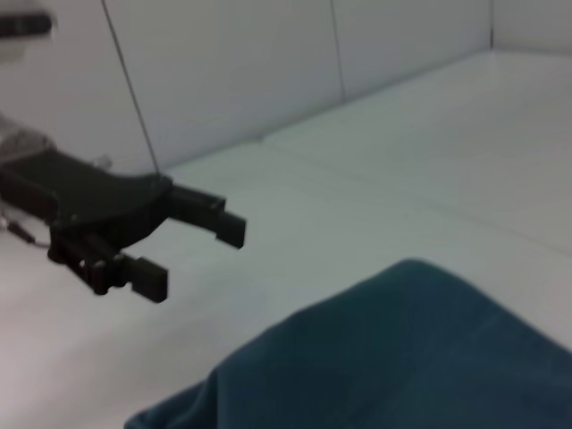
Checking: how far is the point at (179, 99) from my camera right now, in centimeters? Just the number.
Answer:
86.2
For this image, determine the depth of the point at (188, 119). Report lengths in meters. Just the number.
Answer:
0.880
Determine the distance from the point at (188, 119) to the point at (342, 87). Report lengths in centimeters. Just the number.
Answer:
31.0
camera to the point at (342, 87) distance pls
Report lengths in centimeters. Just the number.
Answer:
101.9
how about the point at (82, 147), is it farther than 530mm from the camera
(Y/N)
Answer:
Y
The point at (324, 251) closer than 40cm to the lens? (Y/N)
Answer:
N
